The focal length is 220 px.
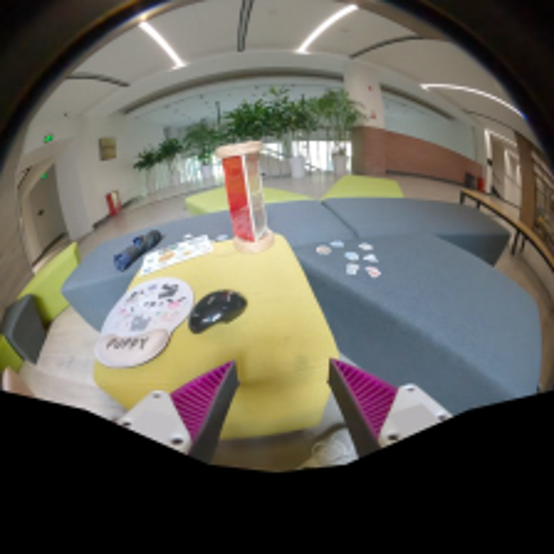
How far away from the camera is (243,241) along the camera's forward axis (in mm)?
510

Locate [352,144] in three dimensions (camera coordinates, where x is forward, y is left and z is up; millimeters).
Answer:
(4174, -1763, 3095)

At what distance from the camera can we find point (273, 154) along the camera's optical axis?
4.390 meters

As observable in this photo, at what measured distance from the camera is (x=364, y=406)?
8.5 centimetres

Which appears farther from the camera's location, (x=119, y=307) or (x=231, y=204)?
(x=231, y=204)

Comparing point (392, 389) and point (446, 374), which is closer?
point (392, 389)

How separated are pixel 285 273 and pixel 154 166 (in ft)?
22.294

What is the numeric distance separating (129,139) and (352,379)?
710.5 cm

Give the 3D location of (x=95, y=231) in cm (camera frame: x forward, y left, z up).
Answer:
(331.3, 394.8, 97.9)

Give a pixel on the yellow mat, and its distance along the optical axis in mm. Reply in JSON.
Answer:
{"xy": [260, 347], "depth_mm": 284}

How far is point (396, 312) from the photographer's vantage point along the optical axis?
37.2 cm

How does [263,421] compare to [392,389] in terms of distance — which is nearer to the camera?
[392,389]

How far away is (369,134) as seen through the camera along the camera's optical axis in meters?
3.679

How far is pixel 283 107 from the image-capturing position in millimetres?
3156

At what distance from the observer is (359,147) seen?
4013 millimetres

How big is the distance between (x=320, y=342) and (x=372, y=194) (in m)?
1.106

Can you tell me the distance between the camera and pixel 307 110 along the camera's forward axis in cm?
323.4

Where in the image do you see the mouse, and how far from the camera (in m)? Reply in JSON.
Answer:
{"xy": [218, 310], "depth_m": 0.319}

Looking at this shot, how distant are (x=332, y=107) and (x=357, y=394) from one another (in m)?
4.667
